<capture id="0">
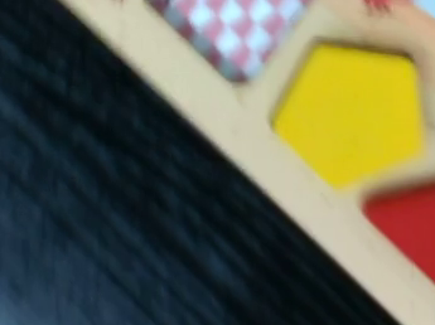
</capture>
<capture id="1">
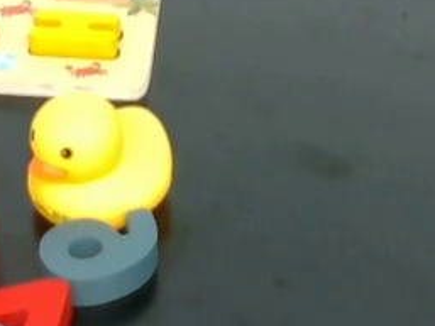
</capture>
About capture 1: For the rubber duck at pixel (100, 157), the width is 0.05 m.
